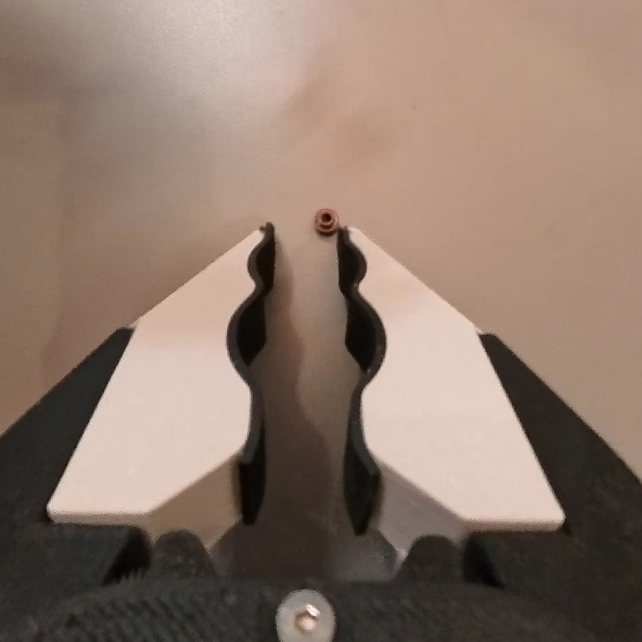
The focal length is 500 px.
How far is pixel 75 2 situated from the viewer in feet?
0.539

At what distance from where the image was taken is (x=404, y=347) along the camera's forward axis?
0.092 m

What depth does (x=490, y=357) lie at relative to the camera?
0.090m

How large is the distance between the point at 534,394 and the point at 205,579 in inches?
2.21

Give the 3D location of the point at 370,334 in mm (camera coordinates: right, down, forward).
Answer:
(10, 2, 99)

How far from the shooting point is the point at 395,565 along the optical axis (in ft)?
0.467

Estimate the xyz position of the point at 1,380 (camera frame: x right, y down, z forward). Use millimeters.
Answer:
(-98, 17, 153)

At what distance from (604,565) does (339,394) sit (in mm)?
93

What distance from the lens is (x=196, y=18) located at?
16.3cm

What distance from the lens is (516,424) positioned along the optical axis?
7.8 cm

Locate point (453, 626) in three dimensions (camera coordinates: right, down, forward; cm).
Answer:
(1.3, 3.0, 5.3)

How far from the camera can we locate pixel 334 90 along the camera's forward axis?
160 mm

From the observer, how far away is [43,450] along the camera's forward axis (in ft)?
0.237

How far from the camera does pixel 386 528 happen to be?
78mm
